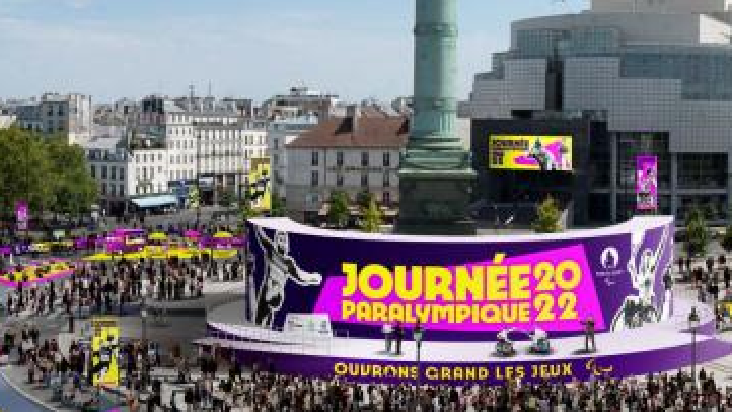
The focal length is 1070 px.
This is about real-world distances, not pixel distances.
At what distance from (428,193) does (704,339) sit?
2134cm

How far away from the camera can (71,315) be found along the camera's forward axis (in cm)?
5406

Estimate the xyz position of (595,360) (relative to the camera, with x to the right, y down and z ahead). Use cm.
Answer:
(853, 571, 3980)

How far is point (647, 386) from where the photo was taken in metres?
38.4

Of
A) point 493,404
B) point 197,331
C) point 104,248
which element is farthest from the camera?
point 104,248

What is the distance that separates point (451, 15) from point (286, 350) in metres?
24.5

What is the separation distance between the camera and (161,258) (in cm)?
7335

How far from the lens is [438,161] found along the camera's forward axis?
6013 centimetres

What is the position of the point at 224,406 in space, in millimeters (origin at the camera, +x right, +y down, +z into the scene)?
(-4738, 6759, 37636)

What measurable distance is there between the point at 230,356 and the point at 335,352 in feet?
15.7

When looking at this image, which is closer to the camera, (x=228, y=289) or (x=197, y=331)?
(x=197, y=331)

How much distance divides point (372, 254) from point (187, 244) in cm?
3255

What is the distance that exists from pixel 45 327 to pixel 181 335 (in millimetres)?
7469

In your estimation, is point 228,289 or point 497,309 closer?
point 497,309

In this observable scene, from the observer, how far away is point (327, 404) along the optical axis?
38108mm

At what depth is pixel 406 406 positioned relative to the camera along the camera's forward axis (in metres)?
38.2

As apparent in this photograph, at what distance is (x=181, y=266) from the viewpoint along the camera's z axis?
68129 mm

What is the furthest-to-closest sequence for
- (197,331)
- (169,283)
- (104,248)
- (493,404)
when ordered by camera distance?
(104,248) > (169,283) > (197,331) > (493,404)

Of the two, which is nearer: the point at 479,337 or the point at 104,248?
the point at 479,337

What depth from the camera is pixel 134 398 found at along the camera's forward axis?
3939 cm

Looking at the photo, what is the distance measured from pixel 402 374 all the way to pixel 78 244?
45624 mm

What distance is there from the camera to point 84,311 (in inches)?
2221

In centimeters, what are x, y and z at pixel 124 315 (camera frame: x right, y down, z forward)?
(-1185, 535, 5518)
